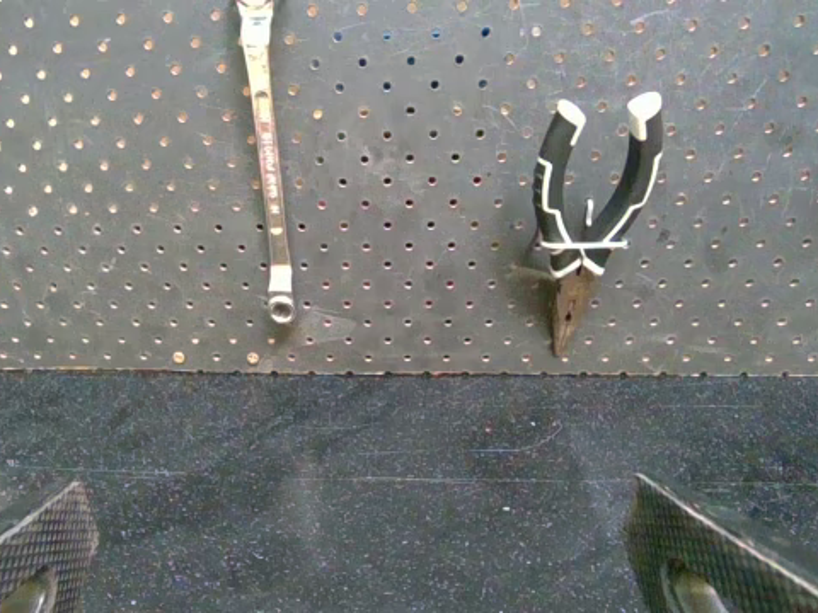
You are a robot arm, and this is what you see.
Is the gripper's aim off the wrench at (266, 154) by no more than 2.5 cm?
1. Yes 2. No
2
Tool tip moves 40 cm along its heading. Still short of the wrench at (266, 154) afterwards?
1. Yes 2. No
2
